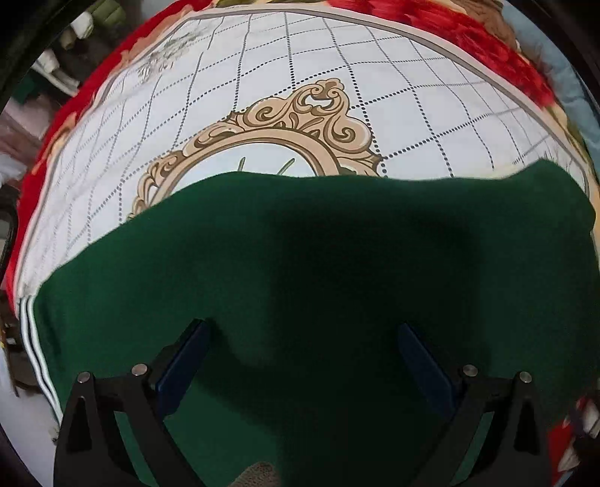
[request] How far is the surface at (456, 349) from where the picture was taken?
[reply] About 8.9cm from the camera.
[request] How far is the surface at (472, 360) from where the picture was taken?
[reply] About 8.5cm from the camera.
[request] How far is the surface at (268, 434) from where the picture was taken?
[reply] About 8.5cm from the camera.
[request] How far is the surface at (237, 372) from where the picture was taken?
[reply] About 9.5cm from the camera.
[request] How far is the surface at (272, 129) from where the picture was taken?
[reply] About 15.3cm from the camera.
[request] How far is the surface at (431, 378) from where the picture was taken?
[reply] About 6.4cm from the camera.
